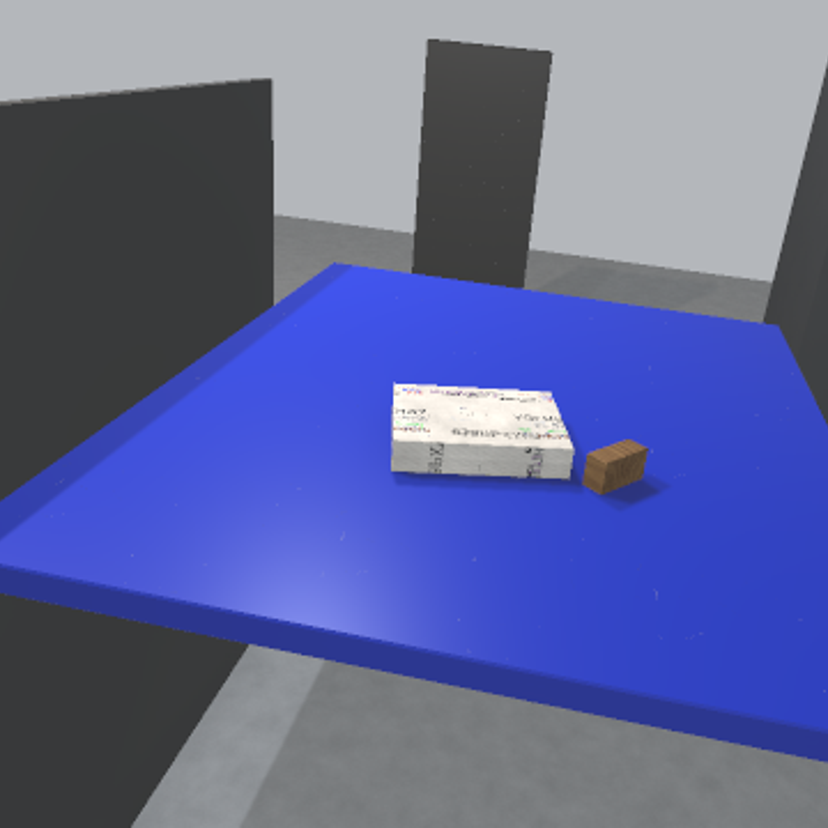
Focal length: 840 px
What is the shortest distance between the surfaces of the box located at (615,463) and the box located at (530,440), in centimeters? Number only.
1.5
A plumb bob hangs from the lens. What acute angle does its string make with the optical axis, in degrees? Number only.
65
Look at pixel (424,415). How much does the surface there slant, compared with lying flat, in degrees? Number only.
0
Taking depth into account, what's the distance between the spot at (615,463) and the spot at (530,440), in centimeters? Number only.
9.1
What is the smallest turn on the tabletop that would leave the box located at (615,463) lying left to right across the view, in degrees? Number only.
37
